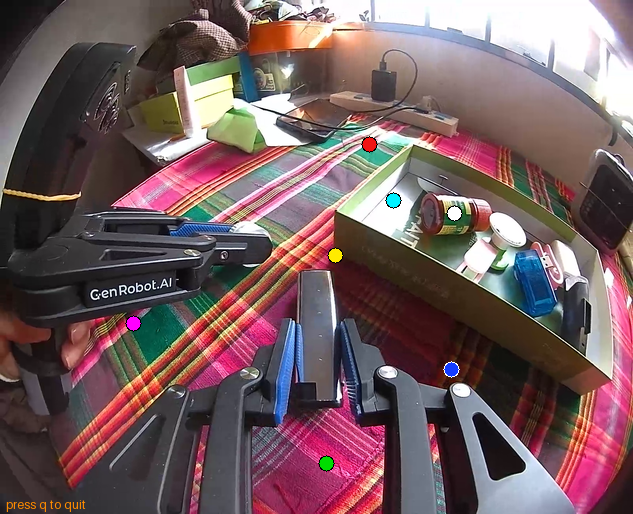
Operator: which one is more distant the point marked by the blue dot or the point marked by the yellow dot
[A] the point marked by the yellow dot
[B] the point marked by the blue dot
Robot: A
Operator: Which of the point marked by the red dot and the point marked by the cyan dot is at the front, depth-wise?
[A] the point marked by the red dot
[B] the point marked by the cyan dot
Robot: B
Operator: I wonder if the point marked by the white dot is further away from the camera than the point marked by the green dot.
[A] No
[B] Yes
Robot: B
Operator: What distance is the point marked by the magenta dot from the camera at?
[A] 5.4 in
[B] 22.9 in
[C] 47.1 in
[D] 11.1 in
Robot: A
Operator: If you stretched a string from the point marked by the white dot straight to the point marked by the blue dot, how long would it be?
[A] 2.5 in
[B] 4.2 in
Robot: B
